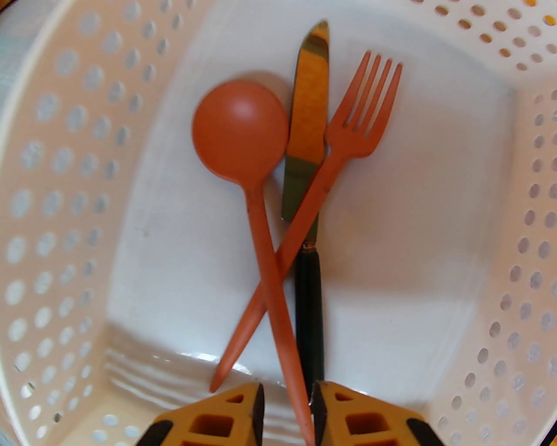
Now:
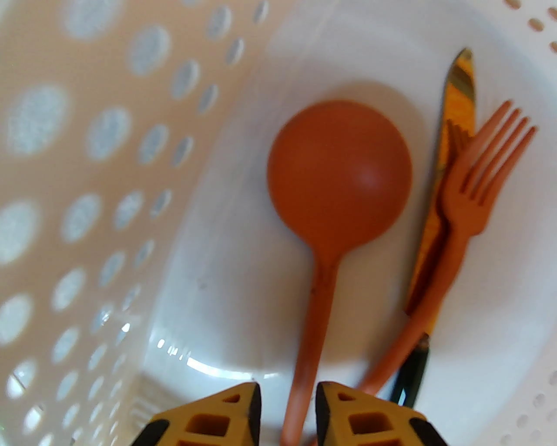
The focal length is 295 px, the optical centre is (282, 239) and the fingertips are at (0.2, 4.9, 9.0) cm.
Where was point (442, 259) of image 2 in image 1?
[317, 177]
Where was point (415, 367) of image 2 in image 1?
[308, 272]
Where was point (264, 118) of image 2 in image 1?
[177, 110]
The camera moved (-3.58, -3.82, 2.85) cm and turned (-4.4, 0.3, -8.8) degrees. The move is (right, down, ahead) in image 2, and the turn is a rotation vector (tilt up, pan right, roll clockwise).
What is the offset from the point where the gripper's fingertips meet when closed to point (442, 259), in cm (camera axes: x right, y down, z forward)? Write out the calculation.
In image 1: (317, 177)
Lens distortion: too large to triangulate
Estimated depth: about 8.7 cm
Right of the camera: about 5.4 cm
Down from the camera: about 0.7 cm
From the fingertips = (right, down, depth) - fingertips = (5.4, 0.7, 8.7) - (0.2, 4.9, 9.0) = (5.2, -4.2, -0.3) cm
Would closing now pinch that exact spot? no
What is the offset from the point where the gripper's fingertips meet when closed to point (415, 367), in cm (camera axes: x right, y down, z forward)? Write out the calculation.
In image 1: (308, 272)
Lens distortion: too large to triangulate
Estimated depth: about 9.3 cm
Right of the camera: about 5.0 cm
Down from the camera: about 4.8 cm
From the fingertips = (right, down, depth) - fingertips = (5.0, 4.8, 9.3) - (0.2, 4.9, 9.0) = (4.8, -0.1, 0.3) cm
Would closing now pinch that exact spot? maybe
